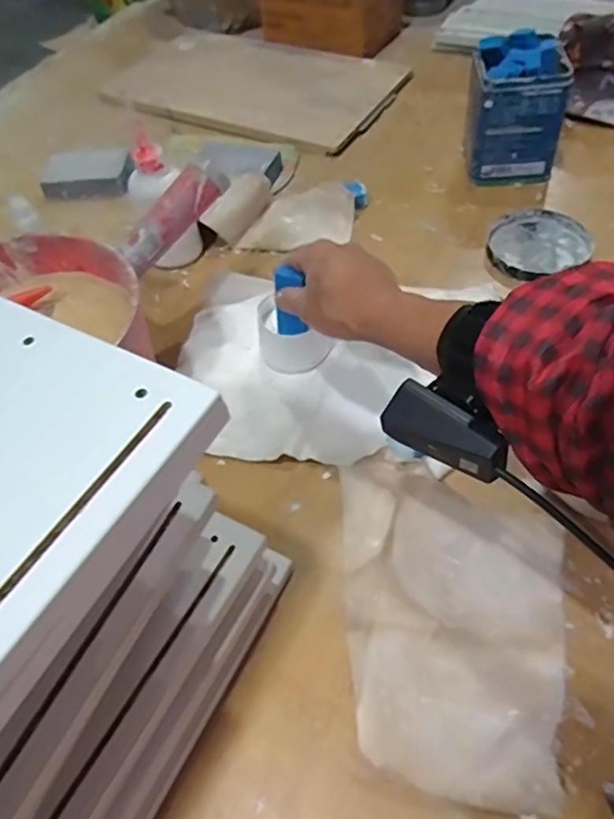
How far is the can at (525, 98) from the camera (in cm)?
63.1
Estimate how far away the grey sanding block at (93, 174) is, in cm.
72.0
